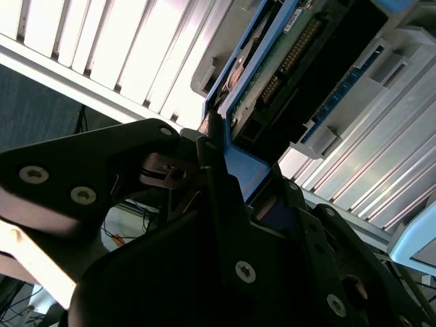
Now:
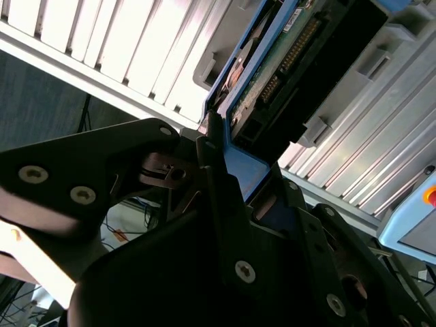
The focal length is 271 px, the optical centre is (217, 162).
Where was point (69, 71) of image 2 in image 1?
[56, 77]
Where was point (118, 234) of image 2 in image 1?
[117, 238]
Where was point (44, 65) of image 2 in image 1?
[29, 71]
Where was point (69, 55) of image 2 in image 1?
[56, 60]
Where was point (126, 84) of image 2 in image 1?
[118, 92]
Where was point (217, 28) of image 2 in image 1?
[217, 31]
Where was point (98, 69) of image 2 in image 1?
[87, 76]
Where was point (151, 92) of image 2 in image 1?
[146, 100]
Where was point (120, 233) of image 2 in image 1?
[119, 238]
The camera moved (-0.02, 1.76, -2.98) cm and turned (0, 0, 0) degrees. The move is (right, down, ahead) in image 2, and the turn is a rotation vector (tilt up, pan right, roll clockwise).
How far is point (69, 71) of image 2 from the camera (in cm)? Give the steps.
Same point in image 1: (56, 77)
Lens distortion: small
Without the rotation = (56, 77) rotated by (0, 0, 0) degrees = (56, 77)
Disparity in x = 56 - 69 = -13 px
Pixels from centre = 56 - 217 = -161 px
Depth = (focal length × move right - pixels from centre × move ahead) / disparity = (271 × (-0.02) - (-161) × (-2.98)) / (-13) = (-5.42 - 479.78) / (-13) = -485.2 / (-13) = 37.3 cm
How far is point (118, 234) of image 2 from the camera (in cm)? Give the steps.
Same point in image 1: (117, 238)
Lens distortion: small
Without the rotation = (117, 238) rotated by (0, 0, 0) degrees = (117, 238)
Disparity in y = 238 - 234 = 4 px, too small to triangulate
Depth by eye ≈ 146.1 cm
